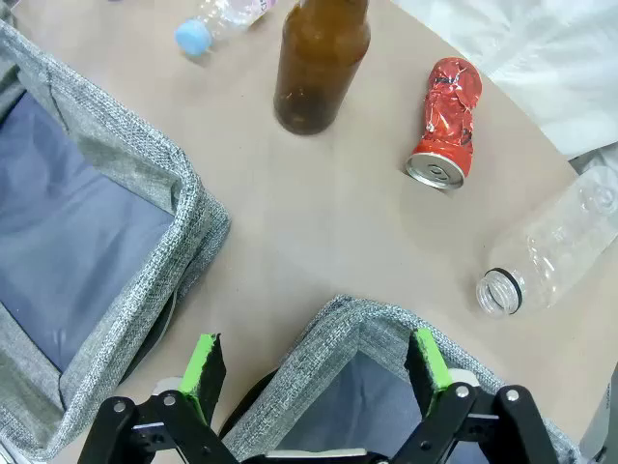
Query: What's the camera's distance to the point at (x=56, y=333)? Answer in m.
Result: 0.223
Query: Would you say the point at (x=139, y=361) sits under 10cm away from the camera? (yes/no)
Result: no
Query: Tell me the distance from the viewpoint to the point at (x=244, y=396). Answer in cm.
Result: 24.9
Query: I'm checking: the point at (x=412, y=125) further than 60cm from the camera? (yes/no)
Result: no
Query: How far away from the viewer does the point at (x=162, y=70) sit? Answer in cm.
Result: 27.7
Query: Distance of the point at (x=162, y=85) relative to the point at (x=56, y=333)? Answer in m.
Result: 0.231
